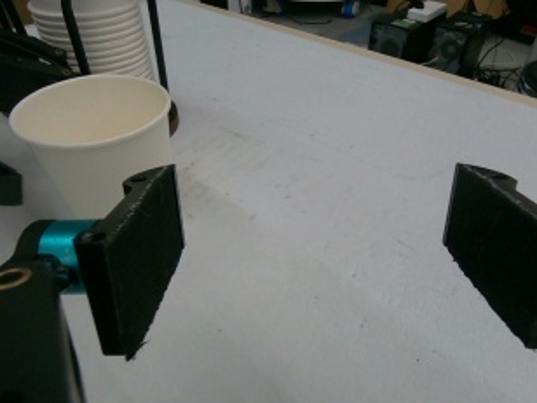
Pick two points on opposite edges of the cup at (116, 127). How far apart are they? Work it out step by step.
True size ≈ 7.2 cm
Opposite edges: (44, 168), (169, 98)
Apparent size = √((169 − 44)² + (168 − 98)²) = 143 px
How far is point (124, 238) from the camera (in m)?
0.076
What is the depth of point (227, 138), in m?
0.336
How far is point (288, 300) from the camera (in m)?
0.213
